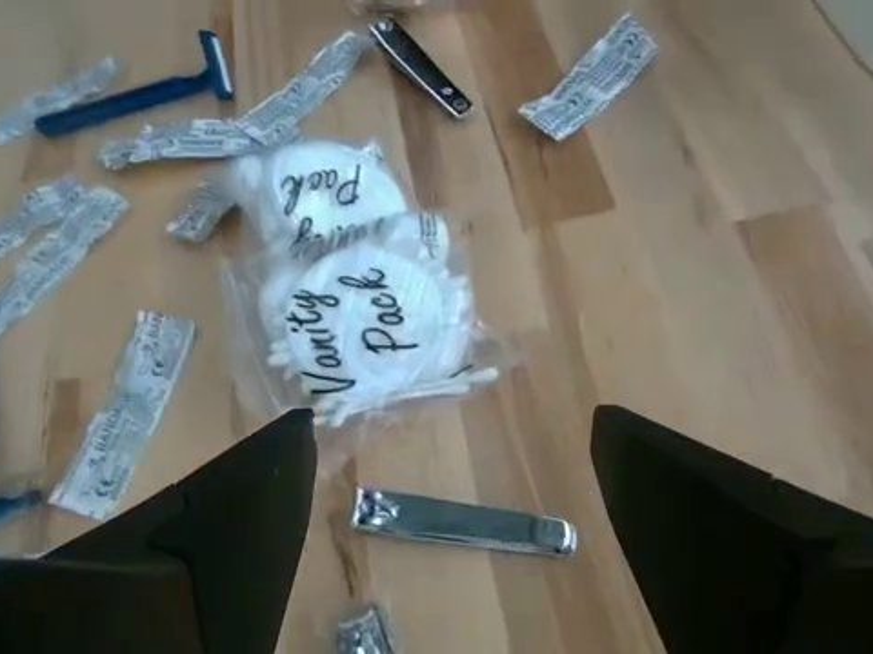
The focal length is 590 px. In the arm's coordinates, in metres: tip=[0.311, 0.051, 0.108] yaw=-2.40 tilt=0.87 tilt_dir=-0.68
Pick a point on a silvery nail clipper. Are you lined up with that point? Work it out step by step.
Silvery nail clipper: pixel (464, 524)
Spot straight below the gripper: (496, 529)
Offset right in the image ≈ -0.011 m
Offset up in the image ≈ 0.002 m
Image right, in the arm's axes = (cos(yaw), sin(yaw)) = (cos(-2.40), sin(-2.40)) = (-0.737, -0.675)
Image up, in the arm's axes = (-sin(yaw), cos(yaw)) = (0.675, -0.737)
Move = offset right × image right + offset up × image up = -0.011 × (-0.737, -0.675) + 0.002 × (0.675, -0.737) = (0.009, 0.006) m
Target = tip + move = (0.311, 0.051) + (0.009, 0.006) = (0.320, 0.057) m
Length of the move = √(0.009² + 0.006²) = 0.011 m
Lined up (within 0.02 m)? 0.011 < 0.02, so yes
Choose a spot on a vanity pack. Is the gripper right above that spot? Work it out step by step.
Vanity pack: pixel (362, 327)
Spot straight below the gripper: (496, 529)
Offset right in the image ≈ -0.043 m
Offset up in the image ≈ 0.067 m
Image right, in the arm's axes = (cos(yaw), sin(yaw)) = (cos(-2.40), sin(-2.40)) = (-0.737, -0.675)
Image up, in the arm's axes = (-sin(yaw), cos(yaw)) = (0.675, -0.737)
Move = offset right × image right + offset up × image up = -0.043 × (-0.737, -0.675) + 0.067 × (0.675, -0.737) = (0.077, -0.020) m
Target = tip + move = (0.311, 0.051) + (0.077, -0.020) = (0.388, 0.031) m
Length of the move = √(0.077² + (-0.020)²) = 0.080 m
Lined up (within 0.02 m)? 0.080 ≥ 0.02, so no
